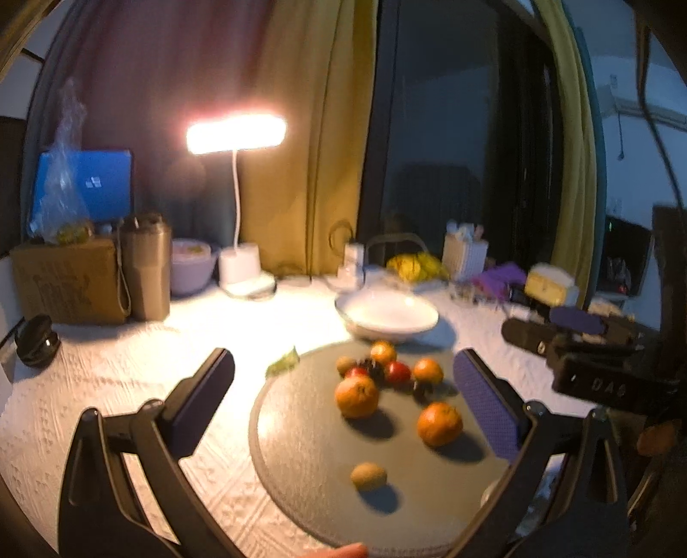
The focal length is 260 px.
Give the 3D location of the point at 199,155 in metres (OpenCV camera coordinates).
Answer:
(-0.295, -0.253, 0.448)

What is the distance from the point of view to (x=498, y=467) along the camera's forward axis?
167 mm

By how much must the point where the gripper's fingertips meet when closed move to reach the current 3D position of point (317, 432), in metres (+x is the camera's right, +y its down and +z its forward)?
(-0.023, 0.113, 0.086)

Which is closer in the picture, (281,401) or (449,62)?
(281,401)

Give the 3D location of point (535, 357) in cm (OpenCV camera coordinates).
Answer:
(33.1, 13.8, 34.3)

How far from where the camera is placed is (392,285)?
1.959 ft

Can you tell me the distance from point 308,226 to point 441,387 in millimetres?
434

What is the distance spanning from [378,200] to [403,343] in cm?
43.0

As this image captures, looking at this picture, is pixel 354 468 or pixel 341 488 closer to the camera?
pixel 341 488

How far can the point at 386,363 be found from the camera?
0.303 meters

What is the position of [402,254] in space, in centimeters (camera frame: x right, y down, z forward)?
(15.5, -5.8, 66.0)

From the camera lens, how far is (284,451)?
19.1cm

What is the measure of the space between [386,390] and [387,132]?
62.5cm

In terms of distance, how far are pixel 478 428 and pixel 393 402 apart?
0.335ft

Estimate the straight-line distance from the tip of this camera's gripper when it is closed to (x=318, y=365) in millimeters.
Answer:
204

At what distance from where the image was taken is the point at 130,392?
0.199m

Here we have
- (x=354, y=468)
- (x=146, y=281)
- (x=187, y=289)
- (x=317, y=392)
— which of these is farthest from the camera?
(x=187, y=289)

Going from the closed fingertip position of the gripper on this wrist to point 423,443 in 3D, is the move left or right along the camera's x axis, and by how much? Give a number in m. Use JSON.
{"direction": "right", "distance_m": 0.080}

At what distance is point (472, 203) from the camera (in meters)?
0.948

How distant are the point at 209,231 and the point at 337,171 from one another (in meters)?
0.302

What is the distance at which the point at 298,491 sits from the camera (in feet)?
0.503

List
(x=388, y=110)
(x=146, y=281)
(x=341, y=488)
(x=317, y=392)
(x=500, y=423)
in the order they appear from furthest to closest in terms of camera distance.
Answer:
(x=388, y=110)
(x=146, y=281)
(x=317, y=392)
(x=341, y=488)
(x=500, y=423)

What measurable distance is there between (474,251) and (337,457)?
0.609 m

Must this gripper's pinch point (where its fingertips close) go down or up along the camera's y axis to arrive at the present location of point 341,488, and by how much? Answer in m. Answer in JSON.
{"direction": "down", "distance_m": 0.134}

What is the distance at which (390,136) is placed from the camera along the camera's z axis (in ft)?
2.087

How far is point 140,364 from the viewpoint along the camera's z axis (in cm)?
24.6
